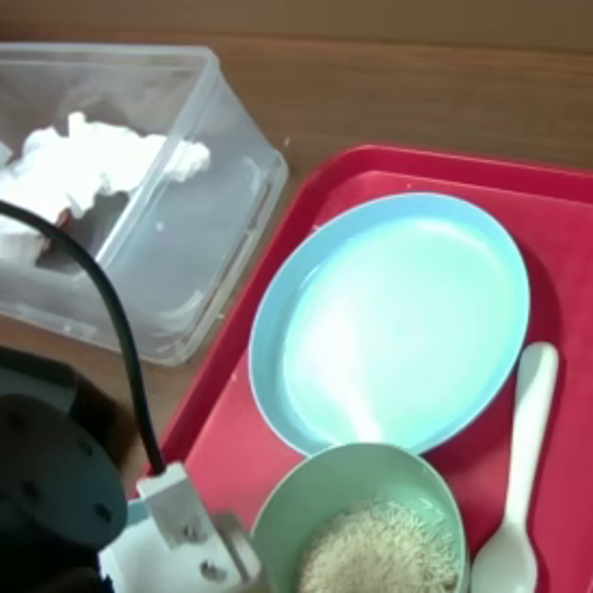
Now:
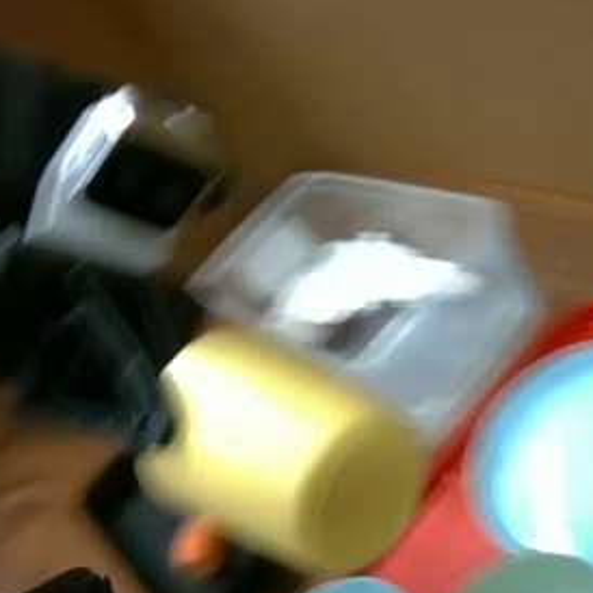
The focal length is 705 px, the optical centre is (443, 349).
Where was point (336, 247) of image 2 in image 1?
[39, 138]
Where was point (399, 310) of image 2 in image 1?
[127, 202]
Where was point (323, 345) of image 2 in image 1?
[38, 260]
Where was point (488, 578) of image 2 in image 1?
[287, 486]
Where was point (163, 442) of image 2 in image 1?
moved
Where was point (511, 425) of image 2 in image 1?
[284, 310]
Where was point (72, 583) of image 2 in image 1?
on the gripper
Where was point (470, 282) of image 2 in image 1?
[199, 155]
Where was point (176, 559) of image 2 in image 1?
out of view
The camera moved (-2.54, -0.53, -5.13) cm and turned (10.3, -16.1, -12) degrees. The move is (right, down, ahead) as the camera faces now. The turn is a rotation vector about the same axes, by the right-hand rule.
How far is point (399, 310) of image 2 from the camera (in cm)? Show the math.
In image 1: (127, 202)
Lens distortion: small
With the camera's turn undone = (127, 202) rotated by (-10.3, 16.1, 12) degrees = (368, 300)
Disparity in x = 368 − 399 = -31 px
Pixels from centre = 368 − 443 = -75 px
Depth = (focal length × move right − pixels from centre × move ahead) ÷ disparity = (705 × (-2.54) − (-75) × (-5.13)) ÷ (-31) = (-1790.7 − 384.75) ÷ (-31) = -2175.45 ÷ (-31) = 70.2 cm
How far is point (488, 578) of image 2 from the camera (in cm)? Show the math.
In image 1: (287, 486)
Lens distortion: small
With the camera's turn undone = (287, 486) rotated by (-10.3, 16.1, 12) degrees = (445, 602)
Disparity in x = 445 − 488 = -43 px
Pixels from centre = 445 − 443 = 2 px
Depth = (focal length × move right − pixels from centre × move ahead) ÷ disparity = (705 × (-2.54) − 2 × (-5.13)) ÷ (-43) = (-1790.7 − (-10.26)) ÷ (-43) = -1780.44 ÷ (-43) = 41.4 cm
